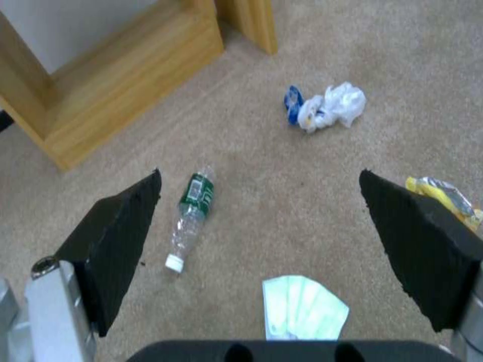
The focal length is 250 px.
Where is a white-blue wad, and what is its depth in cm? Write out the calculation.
Location: (327, 106)
Edges: (287, 110), (365, 104)
Size in the image = √((365 − 287)² + (110 − 104)²) = 78 px
Real size ≈ 15.3 cm
Distance = focal length × real size / size in the image = 250 × 15.3 / 78 = 49.0 cm
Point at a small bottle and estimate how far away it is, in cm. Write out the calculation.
Location: (191, 216)
Edges: (178, 216), (201, 227)
Size in the image = √((201 − 178)² + (227 − 216)²) = 25 px
Real size ≈ 4.4 cm
Distance = focal length × real size / size in the image = 250 × 4.4 / 25 = 44.0 cm
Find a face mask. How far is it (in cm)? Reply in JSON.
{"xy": [302, 306], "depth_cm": 34.4}
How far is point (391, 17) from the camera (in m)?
0.626
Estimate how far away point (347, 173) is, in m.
0.446
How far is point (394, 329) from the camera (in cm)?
31.4
